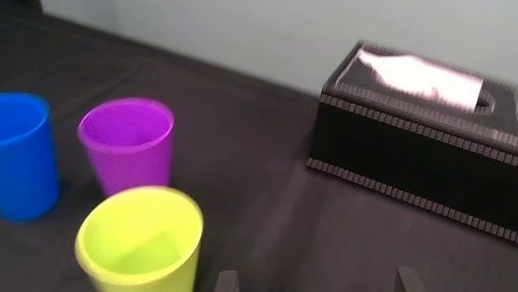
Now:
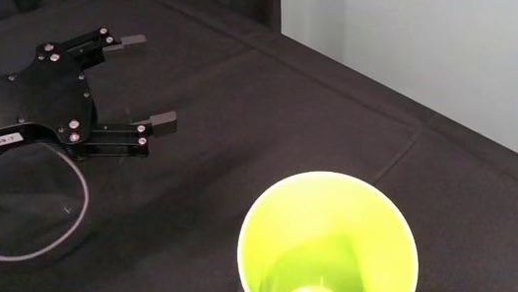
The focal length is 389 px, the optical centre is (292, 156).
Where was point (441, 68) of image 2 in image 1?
[201, 43]
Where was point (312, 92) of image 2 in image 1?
[52, 43]
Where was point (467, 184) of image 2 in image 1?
[179, 87]
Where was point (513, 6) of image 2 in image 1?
out of view
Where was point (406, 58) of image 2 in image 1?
[172, 39]
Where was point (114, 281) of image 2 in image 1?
out of view
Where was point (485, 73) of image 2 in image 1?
[232, 40]
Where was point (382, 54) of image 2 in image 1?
[153, 40]
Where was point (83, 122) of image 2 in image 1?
out of view
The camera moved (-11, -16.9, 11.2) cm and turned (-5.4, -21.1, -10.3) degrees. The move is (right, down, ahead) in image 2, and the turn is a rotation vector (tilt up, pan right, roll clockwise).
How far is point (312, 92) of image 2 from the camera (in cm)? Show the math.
In image 1: (52, 43)
Lens distortion: small
With the camera's turn undone = (52, 43) rotated by (5.4, 21.1, 10.3) degrees = (238, -6)
Disparity in y = -6 - 92 = -98 px
Pixels from centre = -6 - 156 = -162 px
Depth = (focal length * move down - pixels from centre * move ahead) / disparity = (389 * (-16.9) - (-162) * 11.2) / (-98) = (-6574.1 - (-1814.4)) / (-98) = -4759.7 / (-98) = 48.6 cm
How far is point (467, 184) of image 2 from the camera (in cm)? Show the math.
In image 1: (179, 87)
Lens distortion: small
With the camera's turn undone = (179, 87) rotated by (5.4, 21.1, 10.3) degrees = (341, 45)
Disparity in y = 45 - 184 = -139 px
Pixels from centre = 45 - 156 = -111 px
Depth = (focal length * move down - pixels from centre * move ahead) / disparity = (389 * (-16.9) - (-111) * 11.2) / (-139) = (-6574.1 - (-1243.2)) / (-139) = -5330.9 / (-139) = 38.4 cm
